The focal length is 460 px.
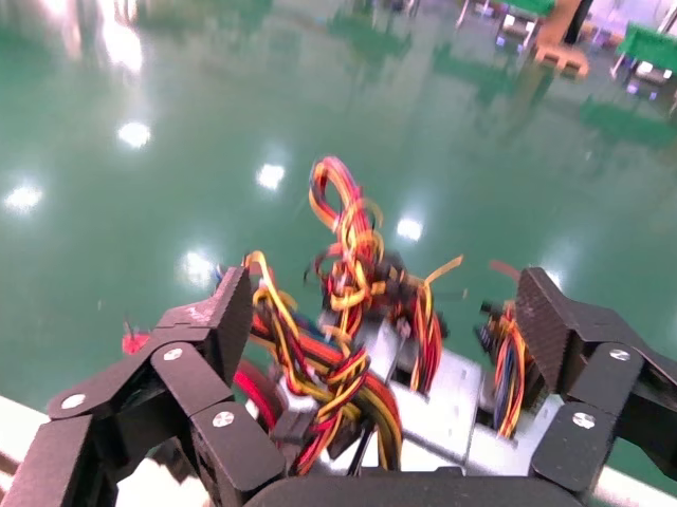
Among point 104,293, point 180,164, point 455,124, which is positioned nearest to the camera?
point 104,293

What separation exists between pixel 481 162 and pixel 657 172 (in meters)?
1.51

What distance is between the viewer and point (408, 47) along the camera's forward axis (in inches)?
159.98

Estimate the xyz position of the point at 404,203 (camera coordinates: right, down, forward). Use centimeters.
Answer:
(32.6, -24.7, 226.8)

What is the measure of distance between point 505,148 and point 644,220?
93.2cm

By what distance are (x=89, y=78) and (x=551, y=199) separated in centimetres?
260.2

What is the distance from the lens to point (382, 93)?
3169 millimetres

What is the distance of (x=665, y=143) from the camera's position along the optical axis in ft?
12.12

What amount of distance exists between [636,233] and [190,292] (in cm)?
238.3

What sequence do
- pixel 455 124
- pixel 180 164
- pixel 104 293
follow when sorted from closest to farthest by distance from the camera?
pixel 104 293 → pixel 180 164 → pixel 455 124

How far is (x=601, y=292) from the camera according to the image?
2078 mm

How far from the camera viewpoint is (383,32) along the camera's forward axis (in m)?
4.22

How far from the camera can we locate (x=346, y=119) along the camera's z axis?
2.75 m

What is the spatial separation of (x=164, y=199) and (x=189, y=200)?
97mm

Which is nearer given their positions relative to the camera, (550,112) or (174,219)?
(174,219)

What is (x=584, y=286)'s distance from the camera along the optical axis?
2.08 meters

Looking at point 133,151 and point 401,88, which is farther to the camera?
point 401,88

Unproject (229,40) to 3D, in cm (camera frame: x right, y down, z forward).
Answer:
(-76.1, -148.6, 324.5)

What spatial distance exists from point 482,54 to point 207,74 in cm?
278.4

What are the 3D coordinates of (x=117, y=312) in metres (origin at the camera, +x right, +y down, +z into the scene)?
(-0.688, 0.184, 1.456)

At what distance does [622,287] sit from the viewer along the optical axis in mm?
2129

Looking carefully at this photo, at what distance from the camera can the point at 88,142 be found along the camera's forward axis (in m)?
2.06

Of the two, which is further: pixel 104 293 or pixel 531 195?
pixel 531 195
